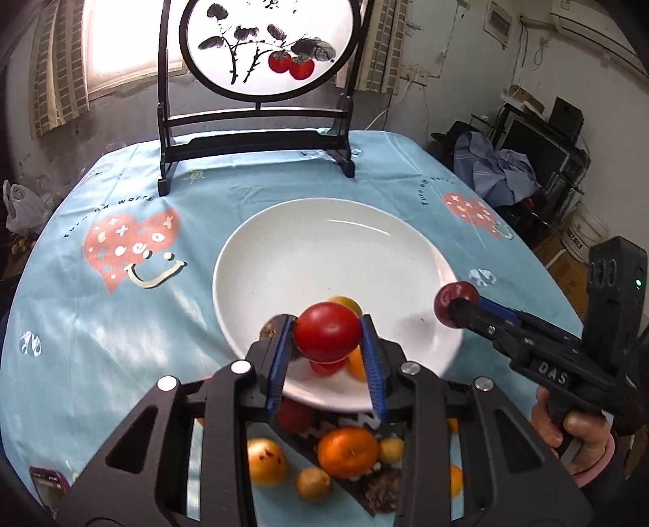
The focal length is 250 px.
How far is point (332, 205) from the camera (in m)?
0.323
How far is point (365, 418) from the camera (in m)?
0.173
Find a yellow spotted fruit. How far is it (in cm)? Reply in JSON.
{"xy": [266, 462], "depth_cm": 11.9}
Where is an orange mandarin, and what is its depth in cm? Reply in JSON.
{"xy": [348, 451], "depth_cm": 13.2}
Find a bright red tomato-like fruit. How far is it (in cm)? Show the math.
Position in the image: (326, 332)
Edge pixels: (302, 354), (357, 315)
Apparent size = sqrt((357 - 302)^2 + (354 - 315)^2) = 67 px
Physical size: about 3.1 cm
Depth = focal length * physical size / apparent size = 250 * 3.1 / 67 = 11.6 cm
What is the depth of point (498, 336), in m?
0.124
